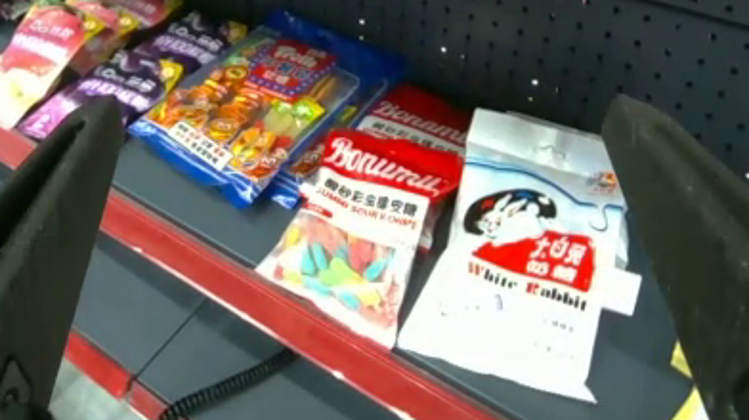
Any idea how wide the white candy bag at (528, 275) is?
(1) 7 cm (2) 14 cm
(2)
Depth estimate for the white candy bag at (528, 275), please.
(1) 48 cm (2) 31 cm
(1)
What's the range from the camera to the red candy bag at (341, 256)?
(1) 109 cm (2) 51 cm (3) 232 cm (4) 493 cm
(2)
